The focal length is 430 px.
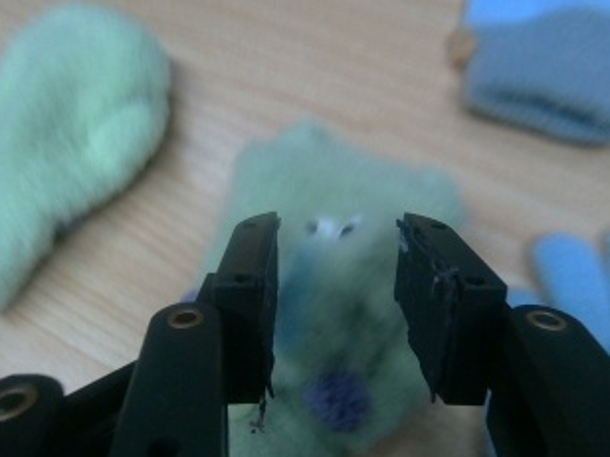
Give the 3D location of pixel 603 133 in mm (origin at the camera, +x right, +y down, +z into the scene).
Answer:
(100, -32, 146)

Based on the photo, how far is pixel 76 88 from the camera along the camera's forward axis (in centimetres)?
14.4

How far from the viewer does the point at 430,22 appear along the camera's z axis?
188 millimetres

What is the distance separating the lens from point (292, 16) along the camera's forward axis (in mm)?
193

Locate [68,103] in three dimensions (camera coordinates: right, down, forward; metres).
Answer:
(-0.080, -0.042, 0.143)

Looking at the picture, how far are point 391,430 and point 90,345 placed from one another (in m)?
0.093

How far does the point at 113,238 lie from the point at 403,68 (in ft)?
0.427

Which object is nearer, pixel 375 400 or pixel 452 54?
pixel 375 400

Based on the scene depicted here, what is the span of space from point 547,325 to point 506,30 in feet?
0.478

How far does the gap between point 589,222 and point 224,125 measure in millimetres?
133

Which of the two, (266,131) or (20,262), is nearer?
(20,262)

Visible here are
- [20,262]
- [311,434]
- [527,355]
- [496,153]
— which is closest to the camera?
[527,355]

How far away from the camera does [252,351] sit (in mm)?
68

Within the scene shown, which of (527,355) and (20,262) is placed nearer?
(527,355)

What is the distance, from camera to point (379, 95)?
171 millimetres

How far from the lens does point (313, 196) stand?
0.103 metres

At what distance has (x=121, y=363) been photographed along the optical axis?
0.128m

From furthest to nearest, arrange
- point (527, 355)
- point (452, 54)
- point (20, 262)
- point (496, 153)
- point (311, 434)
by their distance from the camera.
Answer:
1. point (452, 54)
2. point (496, 153)
3. point (20, 262)
4. point (311, 434)
5. point (527, 355)

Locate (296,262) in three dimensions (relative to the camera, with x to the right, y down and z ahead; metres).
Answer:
(-0.002, 0.008, 0.098)

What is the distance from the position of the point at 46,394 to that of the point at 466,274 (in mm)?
61

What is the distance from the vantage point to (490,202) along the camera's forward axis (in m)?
0.148

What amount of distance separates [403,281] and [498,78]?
9.8 cm

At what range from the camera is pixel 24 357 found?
13.0 centimetres
